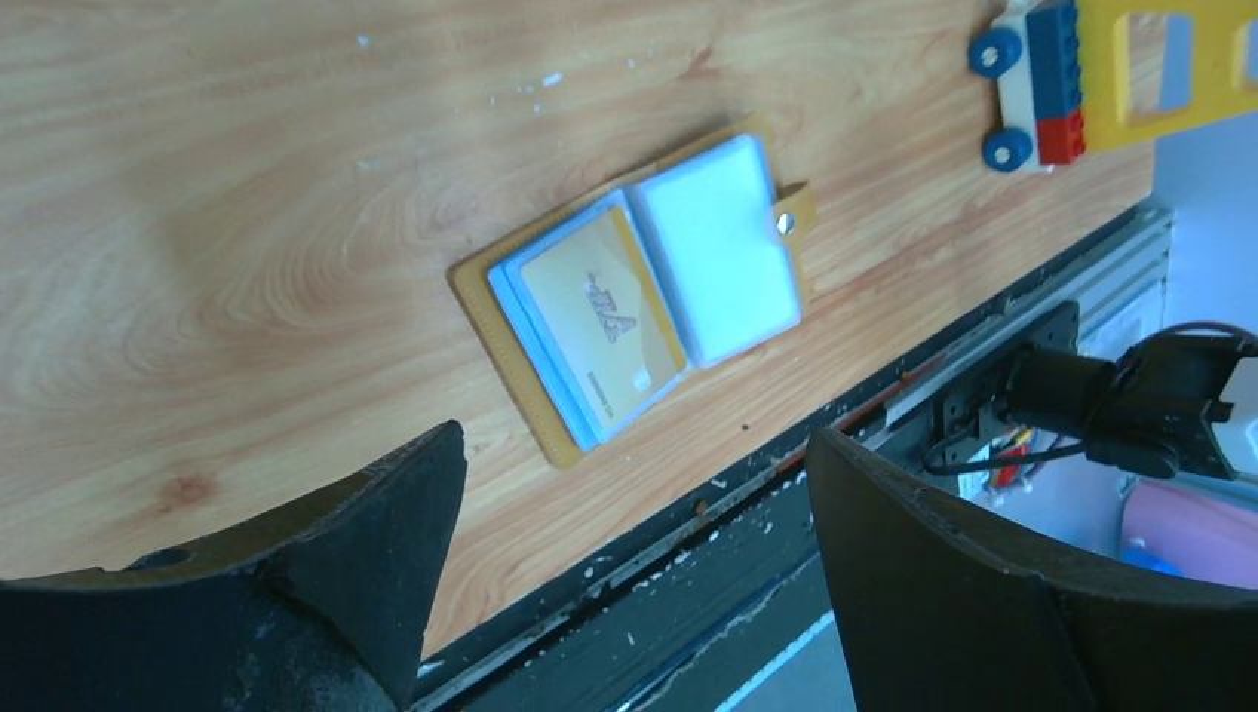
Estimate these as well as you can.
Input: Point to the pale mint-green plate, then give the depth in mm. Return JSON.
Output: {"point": null, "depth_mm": null}
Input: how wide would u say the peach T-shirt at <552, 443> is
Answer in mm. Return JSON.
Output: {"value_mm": null}
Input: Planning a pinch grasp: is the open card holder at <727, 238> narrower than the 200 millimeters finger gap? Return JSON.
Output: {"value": true}
